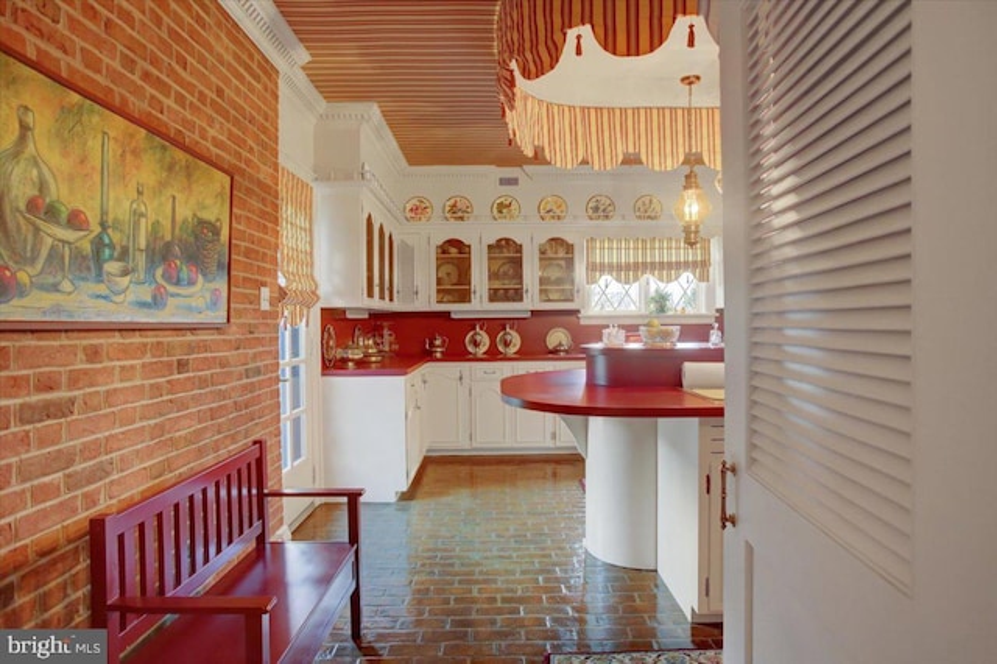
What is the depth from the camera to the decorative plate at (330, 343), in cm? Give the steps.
Edge pixels: (328, 323), (330, 368)
Physical span parallel to the image plane ≈ 34.3 cm
Apparent span = √((330 − 328)² + (368 − 323)²) = 45 px
Focal length ≈ 560 px
Depth = focal length × physical span ÷ apparent span = 560 × 34.3 ÷ 45 = 426.8 cm
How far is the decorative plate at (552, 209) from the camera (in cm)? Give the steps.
Edge pixels: (537, 208), (567, 208)
Physical span parallel to the image plane ≈ 30.7 cm
Apparent span = 567 − 537 = 30 px
Depth = focal length × physical span ÷ apparent span = 560 × 30.7 ÷ 30 = 573.1 cm
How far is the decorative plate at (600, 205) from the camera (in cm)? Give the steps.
Edge pixels: (585, 207), (616, 207)
Physical span parallel to the image plane ≈ 31.2 cm
Apparent span = 616 − 585 = 31 px
Depth = focal length × physical span ÷ apparent span = 560 × 31.2 ÷ 31 = 563.6 cm
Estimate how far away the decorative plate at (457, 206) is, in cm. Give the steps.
Edge pixels: (443, 208), (473, 208)
Physical span parallel to the image plane ≈ 30.7 cm
Apparent span = 473 − 443 = 30 px
Depth = focal length × physical span ÷ apparent span = 560 × 30.7 ÷ 30 = 573.1 cm
